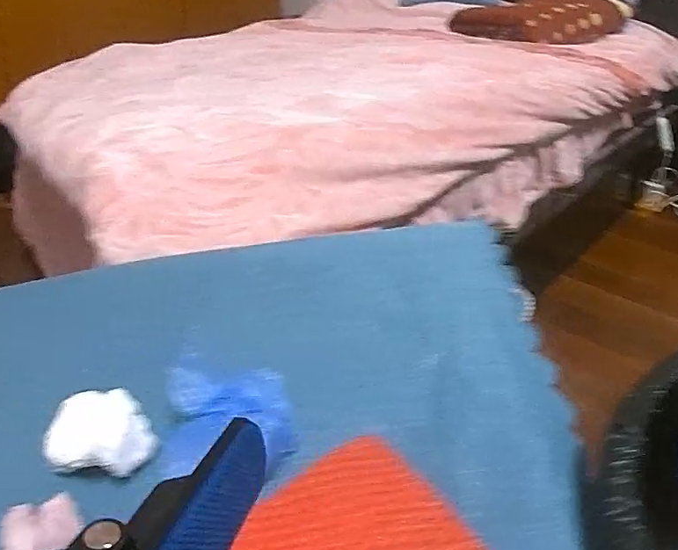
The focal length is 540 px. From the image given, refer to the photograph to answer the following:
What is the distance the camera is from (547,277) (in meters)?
1.189

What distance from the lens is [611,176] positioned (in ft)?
4.155

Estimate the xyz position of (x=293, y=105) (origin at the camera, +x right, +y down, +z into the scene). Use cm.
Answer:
(-8.2, -27.2, 84.9)

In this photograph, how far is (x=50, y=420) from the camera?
356 mm

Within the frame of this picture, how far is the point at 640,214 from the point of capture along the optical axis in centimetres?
145.7

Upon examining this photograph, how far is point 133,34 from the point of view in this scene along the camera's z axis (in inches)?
109.53

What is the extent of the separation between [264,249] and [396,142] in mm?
359

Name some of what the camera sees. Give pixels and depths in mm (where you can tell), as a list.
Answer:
- blue bag (226,399): 308 mm
- pink bed (341,126): 790 mm
- pink scrap (38,526)
- white wad (98,442): 285 mm
- blue table (367,301): 430 mm

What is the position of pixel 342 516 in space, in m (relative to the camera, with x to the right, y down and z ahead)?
(-0.003, 0.120, 0.253)

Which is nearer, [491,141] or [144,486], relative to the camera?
[144,486]

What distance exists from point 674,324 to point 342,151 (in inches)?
33.36

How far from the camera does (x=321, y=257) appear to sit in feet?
1.630

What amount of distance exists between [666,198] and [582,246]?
49.9 centimetres

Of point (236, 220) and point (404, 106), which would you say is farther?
point (404, 106)

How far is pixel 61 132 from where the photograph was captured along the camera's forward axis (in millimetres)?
856

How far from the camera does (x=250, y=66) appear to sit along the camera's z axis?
1271 mm

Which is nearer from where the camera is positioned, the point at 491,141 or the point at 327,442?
the point at 327,442

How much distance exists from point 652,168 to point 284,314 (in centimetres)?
149.1
